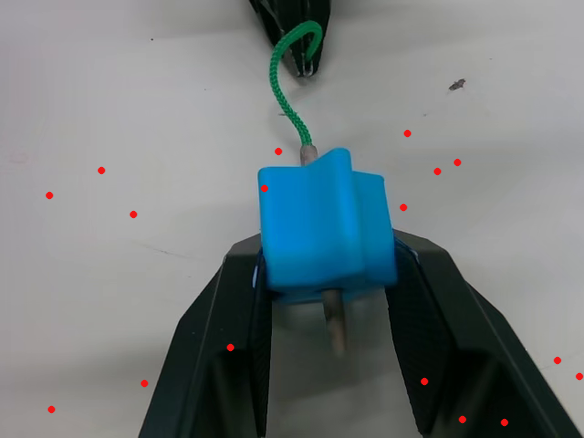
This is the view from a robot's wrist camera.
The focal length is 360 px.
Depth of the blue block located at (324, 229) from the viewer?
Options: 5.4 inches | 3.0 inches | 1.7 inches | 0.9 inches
3.0 inches

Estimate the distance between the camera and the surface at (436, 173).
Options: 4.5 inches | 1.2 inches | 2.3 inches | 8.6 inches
4.5 inches

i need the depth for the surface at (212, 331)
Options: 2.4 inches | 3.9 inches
2.4 inches

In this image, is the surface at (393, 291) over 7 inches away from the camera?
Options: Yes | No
No

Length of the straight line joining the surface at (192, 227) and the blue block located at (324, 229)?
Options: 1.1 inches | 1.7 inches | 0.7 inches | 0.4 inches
1.7 inches

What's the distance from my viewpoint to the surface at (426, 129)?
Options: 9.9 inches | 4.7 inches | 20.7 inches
4.7 inches

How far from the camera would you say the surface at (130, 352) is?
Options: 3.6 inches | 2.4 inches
3.6 inches

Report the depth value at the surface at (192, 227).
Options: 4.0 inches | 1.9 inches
4.0 inches

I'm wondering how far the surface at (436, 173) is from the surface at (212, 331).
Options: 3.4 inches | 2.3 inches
3.4 inches

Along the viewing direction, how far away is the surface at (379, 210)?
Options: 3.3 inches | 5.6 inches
3.3 inches

